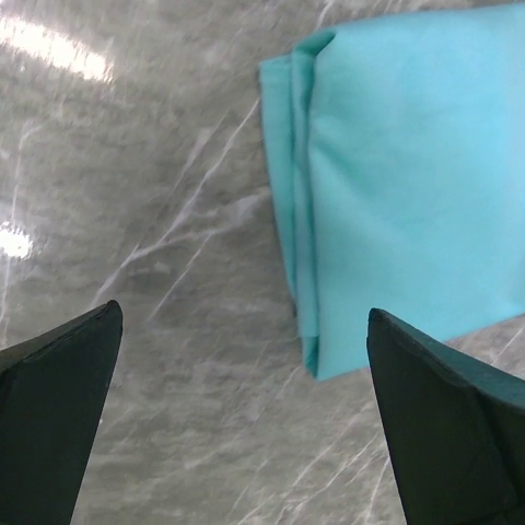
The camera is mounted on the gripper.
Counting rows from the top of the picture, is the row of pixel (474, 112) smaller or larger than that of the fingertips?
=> smaller
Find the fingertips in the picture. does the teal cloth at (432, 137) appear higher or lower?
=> higher
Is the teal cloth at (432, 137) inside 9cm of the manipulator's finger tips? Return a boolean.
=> false
